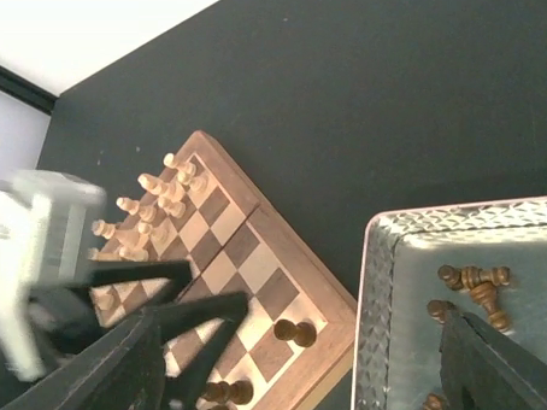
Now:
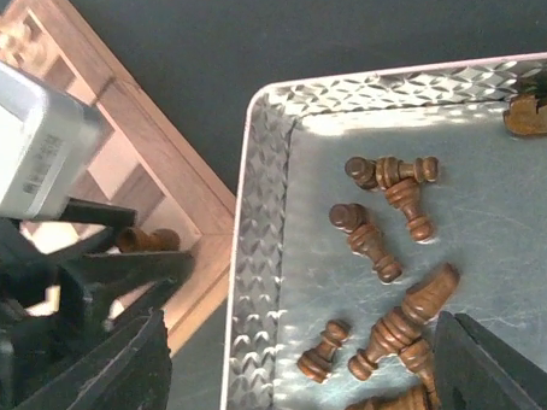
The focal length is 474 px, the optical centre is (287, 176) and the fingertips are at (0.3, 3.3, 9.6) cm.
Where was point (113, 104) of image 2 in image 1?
[259, 223]
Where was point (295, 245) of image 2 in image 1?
[400, 334]
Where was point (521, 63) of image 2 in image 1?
out of view
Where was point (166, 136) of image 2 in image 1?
[300, 248]
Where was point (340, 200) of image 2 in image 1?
[435, 297]
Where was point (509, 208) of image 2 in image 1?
out of view
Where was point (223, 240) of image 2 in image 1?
[344, 327]
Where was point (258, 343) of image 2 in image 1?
[373, 408]
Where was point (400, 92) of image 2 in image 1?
[478, 218]
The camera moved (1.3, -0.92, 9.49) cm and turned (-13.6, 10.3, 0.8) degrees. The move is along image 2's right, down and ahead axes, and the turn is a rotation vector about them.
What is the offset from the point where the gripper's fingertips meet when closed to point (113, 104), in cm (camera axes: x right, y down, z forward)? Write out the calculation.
Same point in image 1: (259, 223)
Lens distortion: small
Without the rotation = (259, 223) rotated by (13.6, -10.3, -0.8) degrees = (171, 110)
Shift in x = 171 - 113 = 58 px
Pixels from centre = 171 - 287 = -116 px
Depth = (focal length * move right - pixels from centre * move ahead) / shift = (474 * 1.3 - (-116) * 9.49) / 58 = (616.2 - (-1100.84)) / 58 = 1717.04 / 58 = 29.6 cm
Right of the camera = (x - centre x) * depth / focal length = (113 - 287) * 29.6 / 474 = -10.9 cm
Down from the camera = (y - centre y) * depth / focal length = (104 - 176) * 29.6 / 474 = -4.5 cm
From the fingertips = (right, down, depth) - fingertips = (-10.9, -4.5, 29.6) - (0.3, 3.3, 9.6) = (-11.2, -7.8, 20.0) cm
Would closing now pinch that exact spot? no
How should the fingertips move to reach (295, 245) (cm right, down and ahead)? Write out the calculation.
Same point in image 1: (400, 334)
Lens distortion: small
Without the rotation = (400, 334) rotated by (13.6, -10.3, -0.8) degrees = (310, 213)
Shift in y = 213 - 245 = -32 px
Pixels from centre = 213 - 176 = 37 px
Depth = (focal length * move down - pixels from centre * move ahead) / shift = (474 * (-0.92) - 37 * 9.49) / (-32) = (-436.08 - 351.13) / (-32) = -787.21 / (-32) = 24.6 cm
Right of the camera = (x - centre x) * depth / focal length = (295 - 287) * 24.6 / 474 = 0.4 cm
Down from the camera = (y - centre y) * depth / focal length = (245 - 176) * 24.6 / 474 = 3.6 cm
From the fingertips = (right, down, depth) - fingertips = (0.4, 3.6, 24.6) - (0.3, 3.3, 9.6) = (0.1, 0.3, 15.0) cm
Would closing now pinch that exact spot? no
